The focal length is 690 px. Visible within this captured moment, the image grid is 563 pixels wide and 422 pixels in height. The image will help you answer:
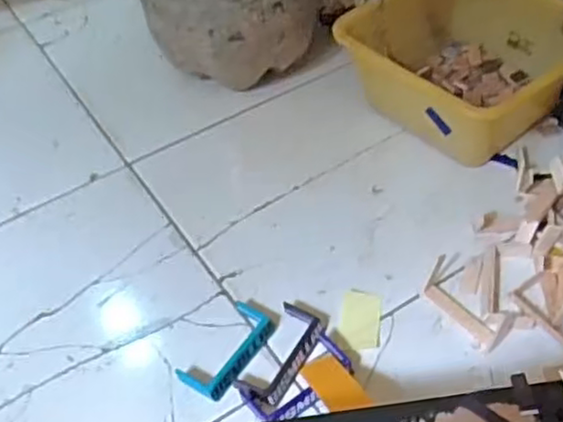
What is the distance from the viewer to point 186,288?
79.1cm

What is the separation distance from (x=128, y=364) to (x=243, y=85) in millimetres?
414

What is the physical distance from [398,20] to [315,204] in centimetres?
27.6

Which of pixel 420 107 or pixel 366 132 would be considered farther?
pixel 366 132

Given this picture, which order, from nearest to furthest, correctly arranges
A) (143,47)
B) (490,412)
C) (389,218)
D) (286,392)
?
(490,412)
(286,392)
(389,218)
(143,47)

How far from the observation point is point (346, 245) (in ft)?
2.606

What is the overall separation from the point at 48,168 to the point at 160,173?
0.475ft

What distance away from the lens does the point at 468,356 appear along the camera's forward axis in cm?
68.2

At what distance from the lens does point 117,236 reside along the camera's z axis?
0.855 metres

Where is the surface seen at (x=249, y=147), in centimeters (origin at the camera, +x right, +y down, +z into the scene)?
(-3.8, -7.9, 92.1)

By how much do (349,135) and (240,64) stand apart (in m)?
0.168

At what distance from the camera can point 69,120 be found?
994 millimetres

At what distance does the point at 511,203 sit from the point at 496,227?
0.134 feet

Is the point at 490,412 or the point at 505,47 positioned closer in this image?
the point at 490,412

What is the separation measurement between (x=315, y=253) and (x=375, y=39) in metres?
0.313

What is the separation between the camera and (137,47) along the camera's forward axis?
3.483 ft

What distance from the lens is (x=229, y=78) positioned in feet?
3.157

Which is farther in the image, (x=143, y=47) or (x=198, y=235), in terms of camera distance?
(x=143, y=47)

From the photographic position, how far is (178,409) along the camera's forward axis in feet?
2.264

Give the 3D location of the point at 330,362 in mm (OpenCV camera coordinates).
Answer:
(49, 152, 679)

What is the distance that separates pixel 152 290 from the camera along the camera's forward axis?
0.795 meters

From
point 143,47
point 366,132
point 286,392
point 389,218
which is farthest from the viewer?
point 143,47

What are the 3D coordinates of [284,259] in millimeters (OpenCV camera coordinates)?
(5, 57, 794)
